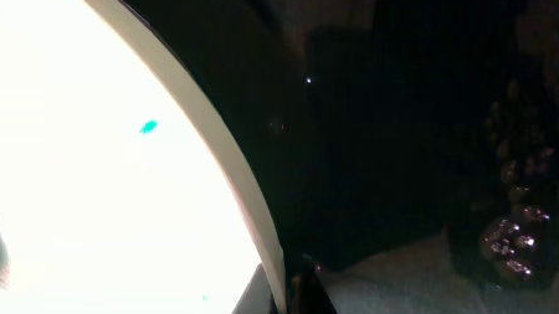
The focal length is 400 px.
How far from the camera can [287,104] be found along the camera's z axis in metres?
0.076

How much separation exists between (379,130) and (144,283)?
7.8 cm

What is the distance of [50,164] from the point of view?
0.101 meters

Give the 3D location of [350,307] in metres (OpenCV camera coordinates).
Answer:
(0.017, 0.036, 0.099)

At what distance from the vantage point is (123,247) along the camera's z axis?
0.352 ft

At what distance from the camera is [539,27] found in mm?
60

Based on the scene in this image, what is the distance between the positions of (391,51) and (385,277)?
5.1 centimetres

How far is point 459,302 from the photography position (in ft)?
0.291

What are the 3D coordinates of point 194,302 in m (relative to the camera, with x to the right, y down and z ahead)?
(-0.023, 0.039, 0.110)

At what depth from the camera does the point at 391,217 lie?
83mm

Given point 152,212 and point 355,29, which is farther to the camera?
point 152,212

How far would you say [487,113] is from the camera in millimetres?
68

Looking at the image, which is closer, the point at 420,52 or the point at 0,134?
the point at 420,52

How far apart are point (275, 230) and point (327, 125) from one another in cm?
2.8

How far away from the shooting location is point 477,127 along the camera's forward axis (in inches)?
2.74

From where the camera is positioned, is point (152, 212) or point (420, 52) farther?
point (152, 212)

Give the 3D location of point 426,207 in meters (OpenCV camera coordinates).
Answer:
(0.029, 0.010, 0.080)

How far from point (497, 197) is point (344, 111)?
0.107 ft

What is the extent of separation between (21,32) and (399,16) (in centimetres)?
7.7

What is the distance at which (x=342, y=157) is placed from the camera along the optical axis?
7.9 centimetres
